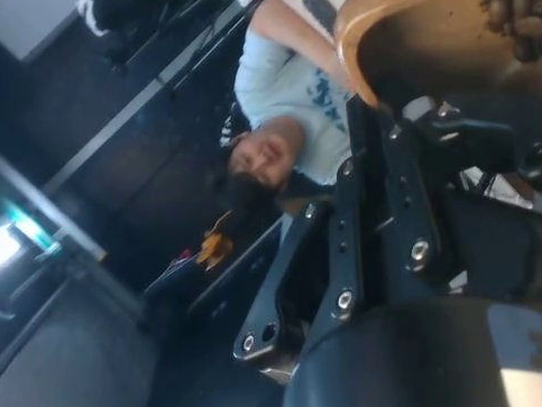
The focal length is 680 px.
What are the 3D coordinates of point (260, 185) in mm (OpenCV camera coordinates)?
(-26, -47, 1769)

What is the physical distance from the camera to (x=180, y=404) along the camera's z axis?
137.00 inches

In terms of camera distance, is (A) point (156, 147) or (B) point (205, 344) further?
(A) point (156, 147)

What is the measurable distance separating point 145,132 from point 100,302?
45.55 inches

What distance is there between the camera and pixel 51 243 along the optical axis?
443.3 centimetres

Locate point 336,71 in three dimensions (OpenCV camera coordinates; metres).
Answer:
(0.160, -0.325, 1.666)

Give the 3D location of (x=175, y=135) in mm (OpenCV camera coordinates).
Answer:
(-641, -461, 4627)

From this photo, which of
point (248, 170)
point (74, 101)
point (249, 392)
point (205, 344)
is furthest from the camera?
point (74, 101)

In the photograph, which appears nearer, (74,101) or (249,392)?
(249,392)

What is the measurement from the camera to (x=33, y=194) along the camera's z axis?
4412 mm

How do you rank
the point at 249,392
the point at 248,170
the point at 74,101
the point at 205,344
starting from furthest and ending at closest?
1. the point at 74,101
2. the point at 205,344
3. the point at 249,392
4. the point at 248,170

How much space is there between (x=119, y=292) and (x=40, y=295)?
799mm

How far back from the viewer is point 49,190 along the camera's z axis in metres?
4.590

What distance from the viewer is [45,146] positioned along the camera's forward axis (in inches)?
178.36

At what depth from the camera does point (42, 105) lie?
4.458 meters

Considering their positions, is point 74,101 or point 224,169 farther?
point 74,101

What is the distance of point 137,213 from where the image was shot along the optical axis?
473.3 centimetres

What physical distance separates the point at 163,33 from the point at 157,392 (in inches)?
87.41

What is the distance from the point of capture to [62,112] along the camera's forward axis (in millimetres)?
4486

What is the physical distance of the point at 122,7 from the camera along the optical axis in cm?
302.4

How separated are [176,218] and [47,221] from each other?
2.713 ft

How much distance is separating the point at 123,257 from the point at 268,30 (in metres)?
3.304

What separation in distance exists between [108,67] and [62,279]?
4.510 ft
